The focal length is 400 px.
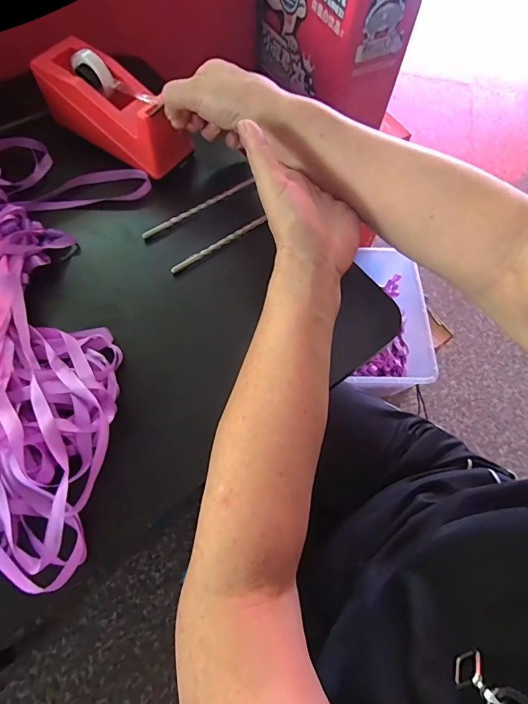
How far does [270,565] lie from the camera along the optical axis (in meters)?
0.228

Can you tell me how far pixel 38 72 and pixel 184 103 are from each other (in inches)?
6.61

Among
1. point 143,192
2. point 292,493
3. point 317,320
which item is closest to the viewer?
point 292,493

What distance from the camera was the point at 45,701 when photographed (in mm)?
844

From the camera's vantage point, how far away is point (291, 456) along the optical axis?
0.252 metres

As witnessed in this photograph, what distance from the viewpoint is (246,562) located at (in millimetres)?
222

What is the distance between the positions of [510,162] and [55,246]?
1881 mm

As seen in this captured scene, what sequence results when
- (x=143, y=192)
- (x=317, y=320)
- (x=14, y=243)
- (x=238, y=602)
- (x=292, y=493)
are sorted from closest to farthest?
(x=238, y=602) < (x=292, y=493) < (x=317, y=320) < (x=14, y=243) < (x=143, y=192)

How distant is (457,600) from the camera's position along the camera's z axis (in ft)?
0.773

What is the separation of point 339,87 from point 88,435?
544 millimetres

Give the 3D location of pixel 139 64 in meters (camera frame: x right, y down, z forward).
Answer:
(-0.160, -0.370, 0.511)

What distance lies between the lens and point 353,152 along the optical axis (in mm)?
304

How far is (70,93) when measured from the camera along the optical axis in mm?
383

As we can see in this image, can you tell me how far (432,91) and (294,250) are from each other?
2106 mm

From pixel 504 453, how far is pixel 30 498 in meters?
1.178

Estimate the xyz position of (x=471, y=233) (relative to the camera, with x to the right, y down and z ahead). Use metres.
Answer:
(0.147, -0.084, 0.281)

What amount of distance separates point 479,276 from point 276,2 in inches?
21.39

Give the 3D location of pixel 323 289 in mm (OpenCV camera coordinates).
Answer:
(44, -46, 293)

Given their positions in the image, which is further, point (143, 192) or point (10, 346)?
point (143, 192)

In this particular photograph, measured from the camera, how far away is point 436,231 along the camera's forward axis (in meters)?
0.295

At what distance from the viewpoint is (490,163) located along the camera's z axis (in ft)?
5.281

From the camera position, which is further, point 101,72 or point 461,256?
point 101,72

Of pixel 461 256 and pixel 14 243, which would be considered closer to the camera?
pixel 461 256
